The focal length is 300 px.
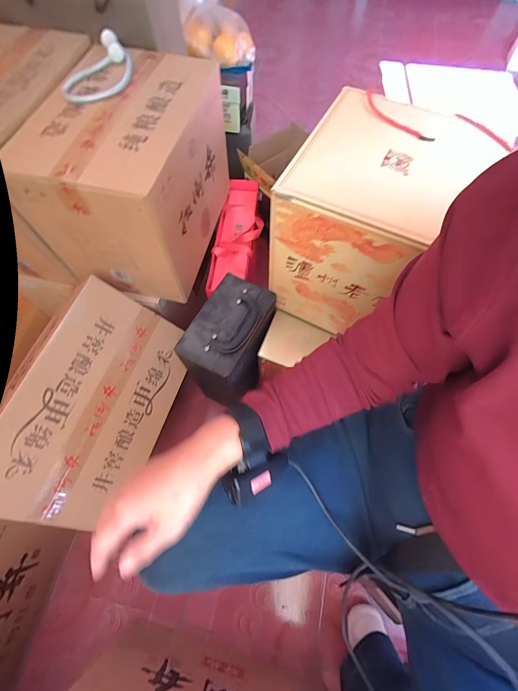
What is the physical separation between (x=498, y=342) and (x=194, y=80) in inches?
27.70

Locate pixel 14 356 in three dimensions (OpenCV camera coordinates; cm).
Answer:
(-72.1, 3.1, 89.1)

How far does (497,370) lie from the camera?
0.542ft

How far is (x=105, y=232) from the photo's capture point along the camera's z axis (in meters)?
0.543

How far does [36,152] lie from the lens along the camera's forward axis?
0.488m

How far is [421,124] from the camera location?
1.457 feet

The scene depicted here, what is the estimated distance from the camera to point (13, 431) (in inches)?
19.86

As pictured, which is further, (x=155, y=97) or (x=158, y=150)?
(x=155, y=97)

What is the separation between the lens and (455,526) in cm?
25.4

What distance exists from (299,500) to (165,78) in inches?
30.09

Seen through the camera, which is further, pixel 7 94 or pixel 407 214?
pixel 7 94

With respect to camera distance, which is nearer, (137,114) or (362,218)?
(362,218)

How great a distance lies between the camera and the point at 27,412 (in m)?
0.520

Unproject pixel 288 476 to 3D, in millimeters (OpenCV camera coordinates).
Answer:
(36, 164, 378)

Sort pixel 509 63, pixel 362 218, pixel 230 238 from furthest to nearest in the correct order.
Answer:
pixel 509 63, pixel 230 238, pixel 362 218

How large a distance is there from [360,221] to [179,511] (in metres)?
0.381

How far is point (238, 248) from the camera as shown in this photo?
2.491 feet

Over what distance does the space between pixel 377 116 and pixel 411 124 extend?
52mm

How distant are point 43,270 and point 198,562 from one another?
708 mm

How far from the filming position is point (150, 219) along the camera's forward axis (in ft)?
1.585

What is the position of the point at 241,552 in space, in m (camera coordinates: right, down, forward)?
(-0.020, 0.239, 0.350)

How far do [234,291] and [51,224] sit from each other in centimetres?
35.9

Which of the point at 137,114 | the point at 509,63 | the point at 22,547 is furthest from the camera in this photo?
the point at 509,63
